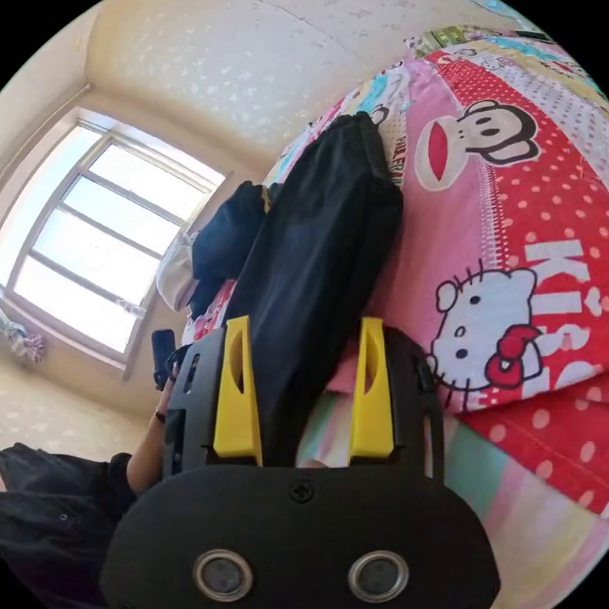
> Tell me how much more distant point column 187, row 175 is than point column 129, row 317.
About 321 mm.
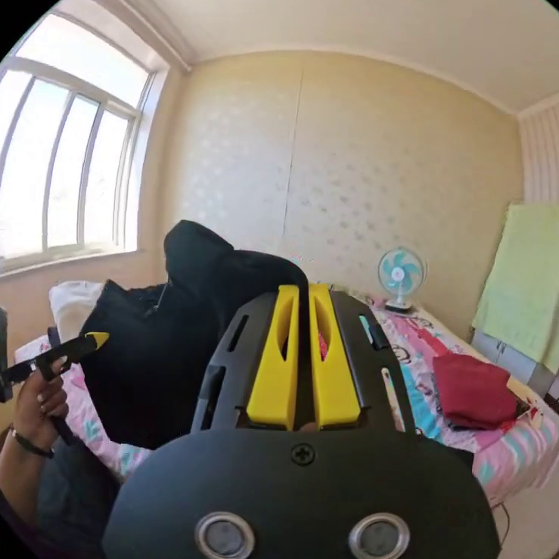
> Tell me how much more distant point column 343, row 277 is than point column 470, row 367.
About 1281 mm.
